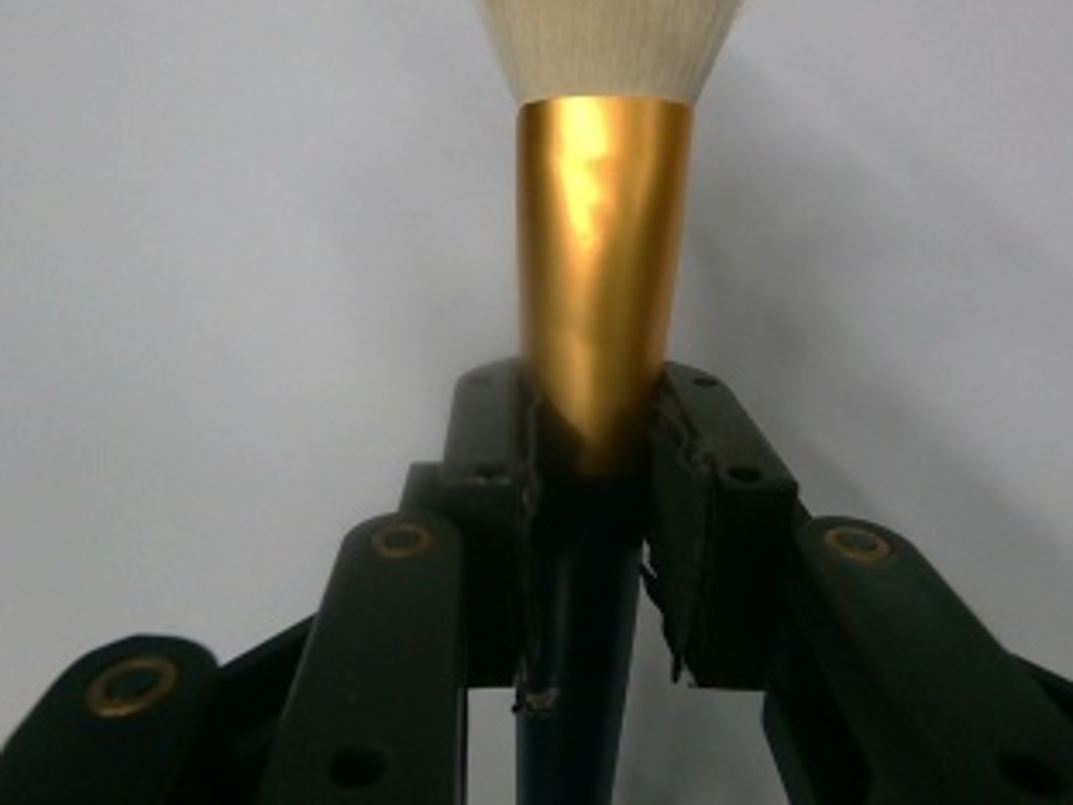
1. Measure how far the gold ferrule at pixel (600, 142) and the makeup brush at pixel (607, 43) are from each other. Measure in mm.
10mm
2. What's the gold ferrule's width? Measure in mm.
18mm
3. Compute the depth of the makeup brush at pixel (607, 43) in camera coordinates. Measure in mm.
76mm
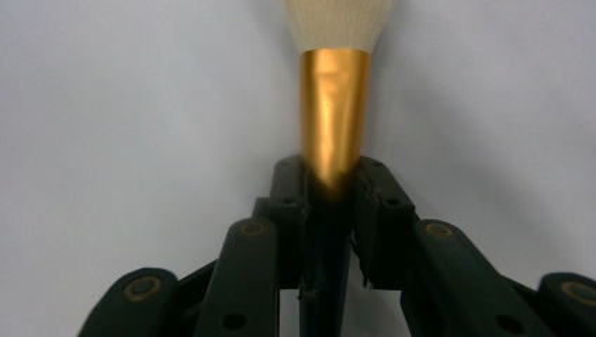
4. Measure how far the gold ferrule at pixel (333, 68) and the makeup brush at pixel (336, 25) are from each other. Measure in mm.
11mm
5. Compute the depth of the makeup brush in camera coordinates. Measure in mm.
79mm
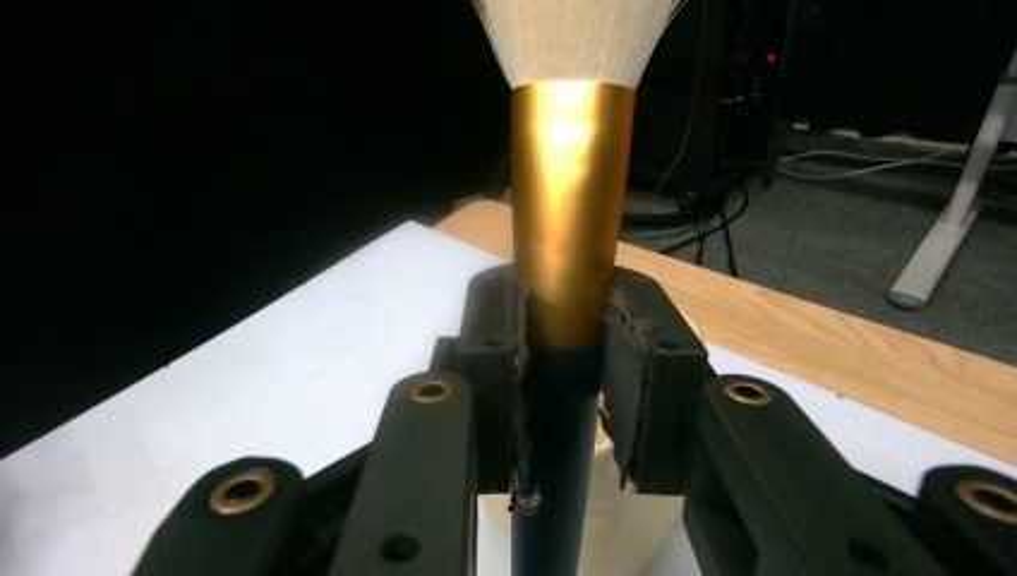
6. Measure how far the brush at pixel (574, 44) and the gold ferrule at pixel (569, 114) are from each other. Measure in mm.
10mm
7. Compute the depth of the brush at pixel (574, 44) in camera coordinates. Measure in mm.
78mm
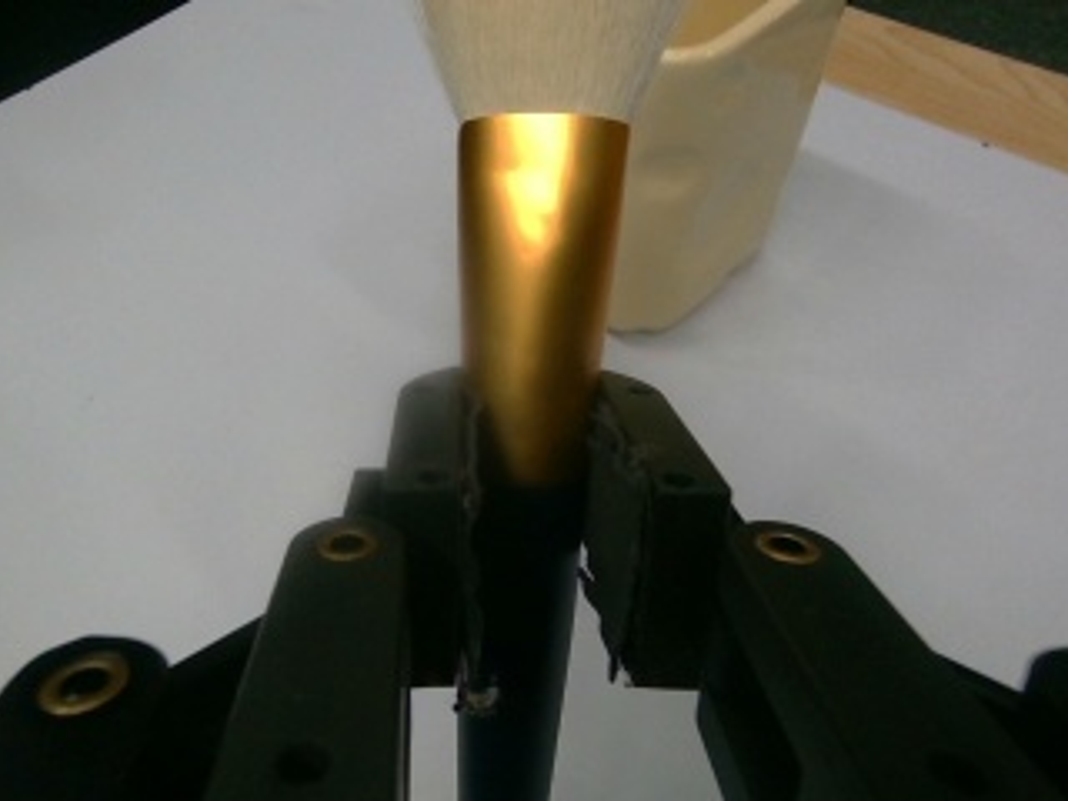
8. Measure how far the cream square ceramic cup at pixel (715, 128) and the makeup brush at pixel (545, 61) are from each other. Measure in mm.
127mm
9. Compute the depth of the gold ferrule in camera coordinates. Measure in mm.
81mm
